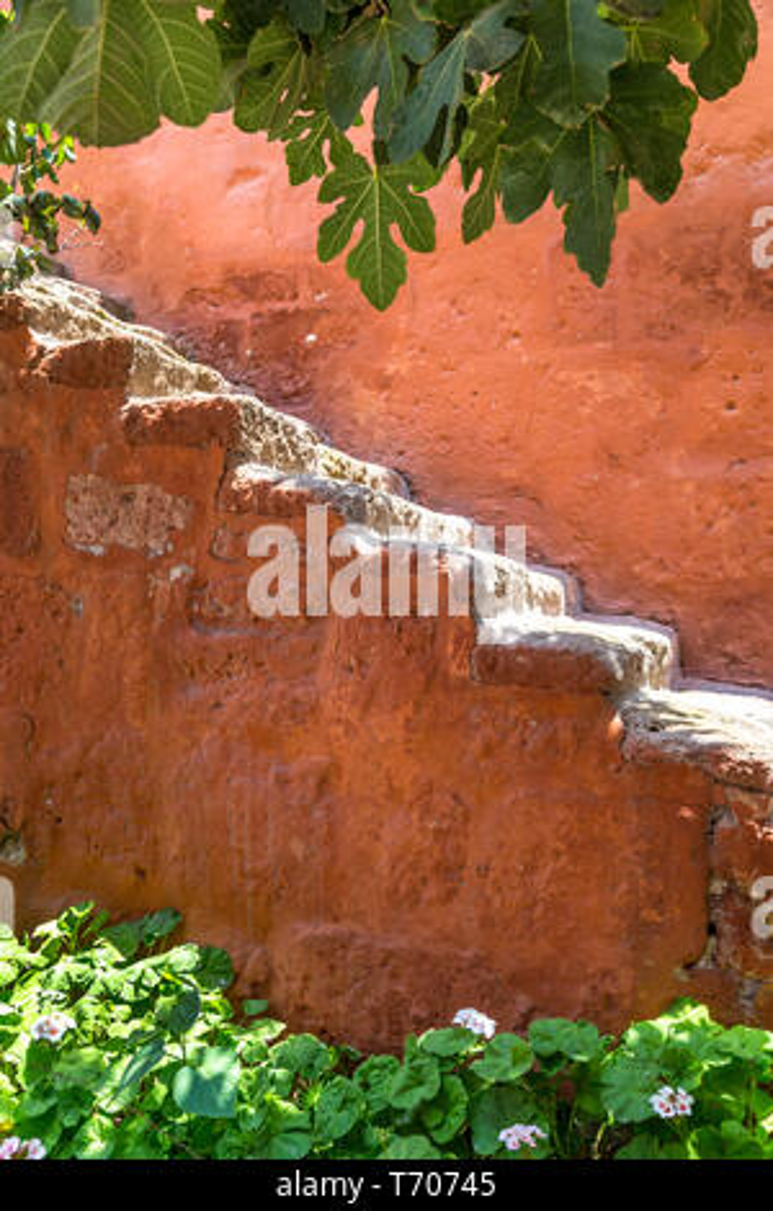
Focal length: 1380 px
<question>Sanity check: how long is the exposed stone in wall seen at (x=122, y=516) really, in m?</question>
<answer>0.25</answer>
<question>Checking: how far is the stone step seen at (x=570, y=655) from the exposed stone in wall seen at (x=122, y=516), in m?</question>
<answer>0.96</answer>
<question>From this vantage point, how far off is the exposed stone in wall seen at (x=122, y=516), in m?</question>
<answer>2.74</answer>
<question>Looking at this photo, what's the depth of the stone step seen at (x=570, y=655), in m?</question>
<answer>2.34</answer>
